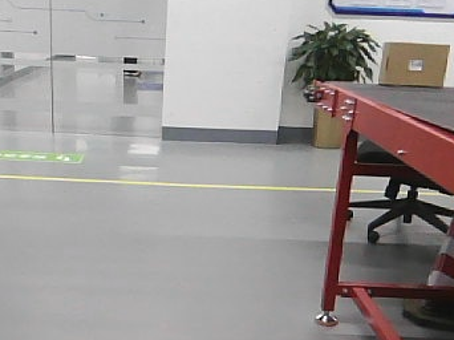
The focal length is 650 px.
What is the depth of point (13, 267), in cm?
268.8
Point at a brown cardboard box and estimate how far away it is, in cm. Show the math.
Position in the image: (409, 63)
Endpoints: (381, 62), (446, 66)
Span in the image = √((446 - 381)² + (66 - 62)²) = 65 px
Real span ≈ 23.5 cm
Depth = focal length · real span / span in the image = 650 · 23.5 / 65 = 235.0 cm
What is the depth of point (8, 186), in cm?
387.5
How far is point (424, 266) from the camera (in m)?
2.876
